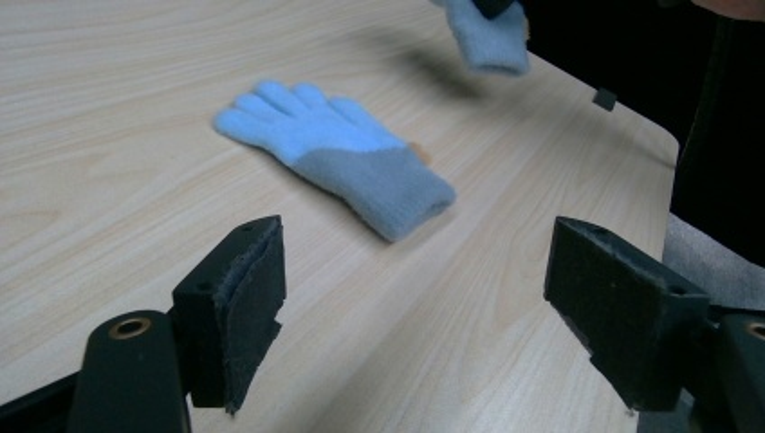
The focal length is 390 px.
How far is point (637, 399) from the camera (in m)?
0.070
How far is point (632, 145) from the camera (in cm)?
35.1
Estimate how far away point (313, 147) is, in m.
0.206
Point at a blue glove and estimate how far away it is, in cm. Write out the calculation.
Pixel: (320, 132)
Edges: (251, 94), (439, 214)
Size in pixels = sqrt((439 - 251)^2 + (214 - 94)^2) = 223 px
Actual size: about 13.1 cm
Distance = focal length * actual size / size in pixels = 390 * 13.1 / 223 = 22.9 cm
